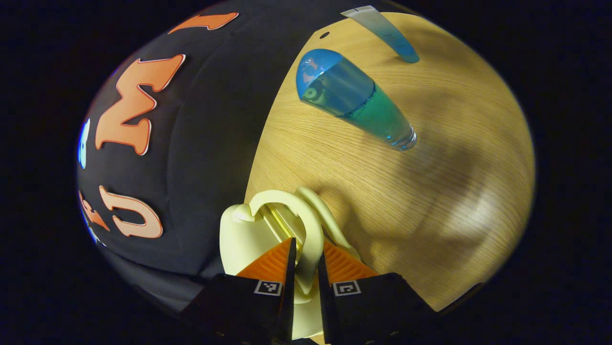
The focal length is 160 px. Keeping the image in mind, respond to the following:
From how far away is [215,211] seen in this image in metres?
0.561

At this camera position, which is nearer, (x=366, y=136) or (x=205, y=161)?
(x=366, y=136)

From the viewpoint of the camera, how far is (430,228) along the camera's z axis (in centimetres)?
12.4

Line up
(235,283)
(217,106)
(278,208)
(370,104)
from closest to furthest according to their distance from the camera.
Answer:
1. (235,283)
2. (370,104)
3. (278,208)
4. (217,106)

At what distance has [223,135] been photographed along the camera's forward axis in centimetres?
47.7

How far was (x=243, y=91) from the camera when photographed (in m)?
0.442

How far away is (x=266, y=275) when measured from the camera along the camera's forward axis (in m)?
0.073

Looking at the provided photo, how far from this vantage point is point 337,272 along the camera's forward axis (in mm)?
78

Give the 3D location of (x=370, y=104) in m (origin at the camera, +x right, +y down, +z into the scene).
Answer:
(0.040, -0.050, 0.078)

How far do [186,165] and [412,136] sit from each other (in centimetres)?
61.1

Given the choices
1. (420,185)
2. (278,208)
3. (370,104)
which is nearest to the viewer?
(370,104)

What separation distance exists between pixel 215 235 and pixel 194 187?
299 millimetres

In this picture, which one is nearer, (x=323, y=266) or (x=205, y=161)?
(x=323, y=266)

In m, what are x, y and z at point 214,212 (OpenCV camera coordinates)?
(-0.387, 0.174, 0.557)

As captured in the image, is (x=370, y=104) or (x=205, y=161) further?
(x=205, y=161)

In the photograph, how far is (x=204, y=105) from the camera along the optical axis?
38.7 cm

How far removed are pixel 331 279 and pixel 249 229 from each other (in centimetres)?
13.4

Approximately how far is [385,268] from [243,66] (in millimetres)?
722

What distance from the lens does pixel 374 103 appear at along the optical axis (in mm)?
79

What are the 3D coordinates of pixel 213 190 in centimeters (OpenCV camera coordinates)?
(-36.3, 6.4, 52.5)

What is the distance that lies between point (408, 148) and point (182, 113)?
602 millimetres

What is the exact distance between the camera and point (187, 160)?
0.418 meters

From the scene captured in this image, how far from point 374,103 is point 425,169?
0.124m
